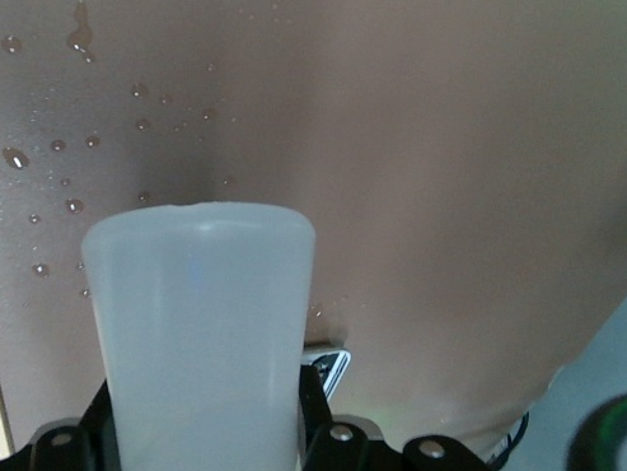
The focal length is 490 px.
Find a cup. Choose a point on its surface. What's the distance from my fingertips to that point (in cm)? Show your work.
Where the fingertips would meet: pixel (214, 386), depth ≈ 16.4 cm
Cup: pixel (200, 287), depth ≈ 12.2 cm
Forward = object depth - fingertip depth = 12.2 - 16.4 = -4.2 cm
Right of the fingertips ≈ -0.1 cm
Down from the fingertips ≈ -4.0 cm
Total distance = sqrt(forward^2 + right^2 + down^2) = sqrt((-4.2)^2 + (-0.1)^2 + (-4.0)^2) = 5.8 cm
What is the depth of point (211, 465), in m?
0.121
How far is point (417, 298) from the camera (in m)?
0.549
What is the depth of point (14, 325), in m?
0.389
